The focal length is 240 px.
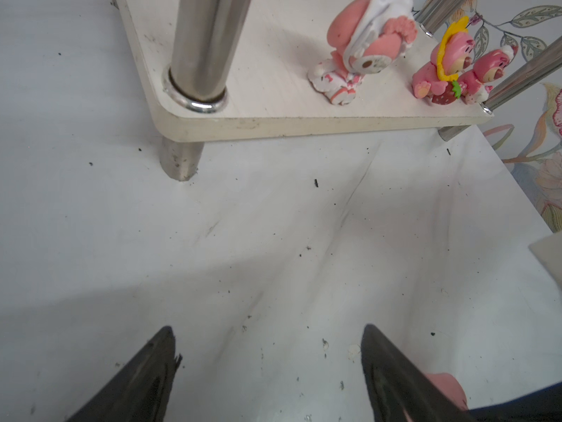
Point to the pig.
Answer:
(446,391)

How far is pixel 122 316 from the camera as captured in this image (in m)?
0.116

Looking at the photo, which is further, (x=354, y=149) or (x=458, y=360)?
(x=354, y=149)

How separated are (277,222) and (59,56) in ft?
0.611

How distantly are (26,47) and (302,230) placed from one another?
0.222 meters

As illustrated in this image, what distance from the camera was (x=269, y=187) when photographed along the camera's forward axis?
7.68 inches

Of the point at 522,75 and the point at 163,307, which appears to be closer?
the point at 163,307

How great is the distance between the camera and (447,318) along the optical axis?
237 mm

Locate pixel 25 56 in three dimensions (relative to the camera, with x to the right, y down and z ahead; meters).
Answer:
(-0.164, -0.092, 0.141)

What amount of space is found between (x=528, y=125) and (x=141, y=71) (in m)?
0.777

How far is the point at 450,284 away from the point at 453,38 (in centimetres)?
22.5

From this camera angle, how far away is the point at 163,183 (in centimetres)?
15.3

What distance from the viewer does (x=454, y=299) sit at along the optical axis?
0.254m

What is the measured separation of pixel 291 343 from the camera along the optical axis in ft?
0.502

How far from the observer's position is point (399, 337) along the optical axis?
19.8 centimetres

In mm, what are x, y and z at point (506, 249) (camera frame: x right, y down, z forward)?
(326, 52, 361)

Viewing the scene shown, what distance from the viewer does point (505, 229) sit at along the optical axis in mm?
392

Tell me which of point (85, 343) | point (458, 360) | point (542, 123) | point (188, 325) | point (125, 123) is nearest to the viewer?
point (85, 343)
